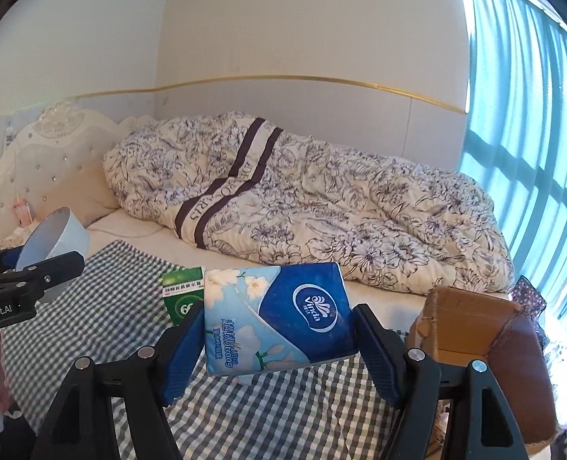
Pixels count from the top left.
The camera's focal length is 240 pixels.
**Question:** From the viewpoint of this shot, is the surface at (255,241) under 1300 mm away? True or false?
**Answer:** true

**Question:** How far away does the surface at (249,92) sit from the point where this was shot (millimetres)?
**Answer:** 1233 mm

**Question:** is the surface at (358,115) behind the surface at (277,197) depth-wise
True or false?
**Answer:** true

**Question:** Is the surface at (268,318) out past 40 mm from the camera? True or false?
**Answer:** true

**Question:** how far away is the surface at (333,438) from the surface at (281,303)
In millimetres, please.
**Answer:** 296 mm

**Question:** What distance separates the surface at (281,303) from the camera (millimetres)?
**Answer:** 104 mm

**Question:** What's the depth to the surface at (333,438) (millimetres)?
**Answer:** 234 mm

